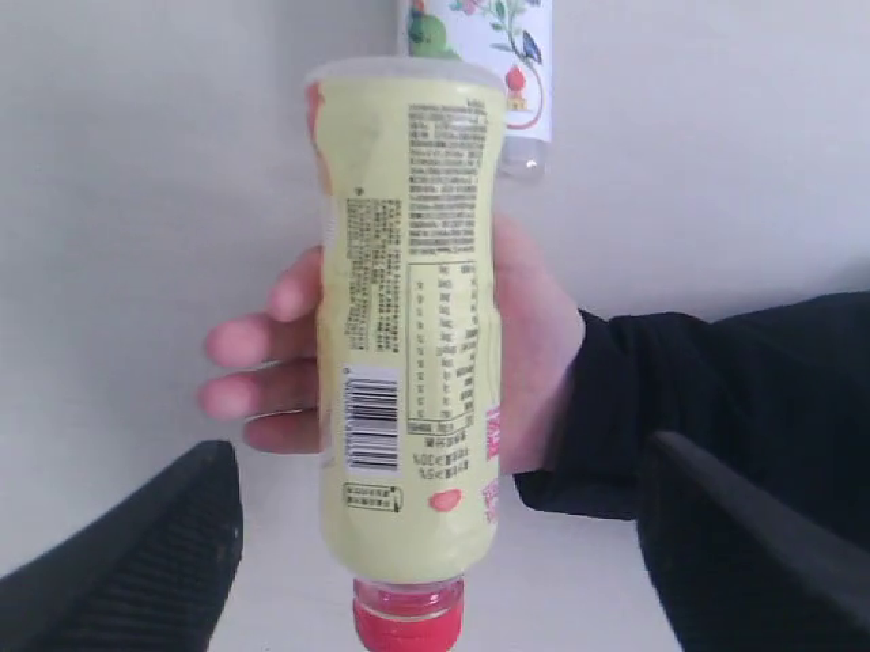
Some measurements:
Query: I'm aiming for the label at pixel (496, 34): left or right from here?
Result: Right.
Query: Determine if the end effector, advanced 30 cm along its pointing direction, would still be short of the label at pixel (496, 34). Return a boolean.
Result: False
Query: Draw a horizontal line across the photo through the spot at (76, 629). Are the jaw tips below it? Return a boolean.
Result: False.
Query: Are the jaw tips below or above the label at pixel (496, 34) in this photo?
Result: Below.
